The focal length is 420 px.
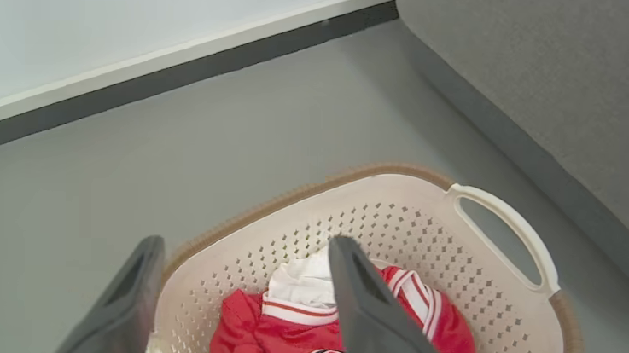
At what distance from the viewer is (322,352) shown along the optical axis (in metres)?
0.331

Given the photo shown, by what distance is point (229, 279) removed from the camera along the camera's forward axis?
0.373 m

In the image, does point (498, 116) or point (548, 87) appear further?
point (498, 116)

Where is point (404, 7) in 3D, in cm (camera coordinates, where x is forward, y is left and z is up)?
(59.1, -11.2, 21.9)

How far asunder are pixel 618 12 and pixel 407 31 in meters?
0.271

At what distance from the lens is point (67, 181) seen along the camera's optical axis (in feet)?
1.715

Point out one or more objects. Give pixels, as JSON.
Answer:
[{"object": "basket", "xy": [517, 226]}]

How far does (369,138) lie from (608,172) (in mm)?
280

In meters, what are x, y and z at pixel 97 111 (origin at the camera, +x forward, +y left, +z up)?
(0.605, 0.336, 0.105)

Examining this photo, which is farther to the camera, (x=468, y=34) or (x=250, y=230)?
(x=468, y=34)

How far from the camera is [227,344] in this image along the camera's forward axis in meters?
0.349

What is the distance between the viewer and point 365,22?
2.533 feet

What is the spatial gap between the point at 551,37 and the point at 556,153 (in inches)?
4.45

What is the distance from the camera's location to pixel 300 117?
0.632 meters

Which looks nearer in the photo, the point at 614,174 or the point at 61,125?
the point at 614,174

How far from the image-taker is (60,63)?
53.3 cm

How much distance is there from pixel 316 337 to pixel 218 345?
90 millimetres

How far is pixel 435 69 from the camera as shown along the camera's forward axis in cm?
59.1
